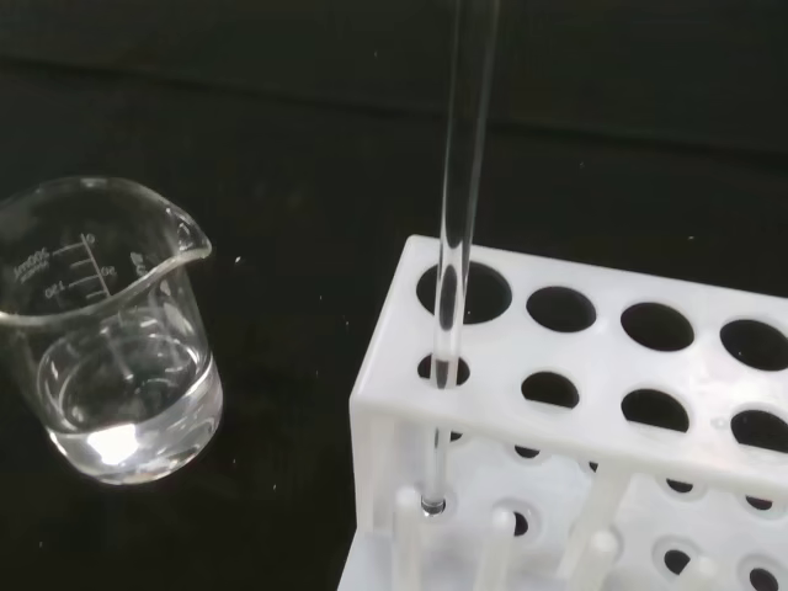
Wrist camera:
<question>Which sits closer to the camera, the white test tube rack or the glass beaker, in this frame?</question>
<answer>white test tube rack</answer>
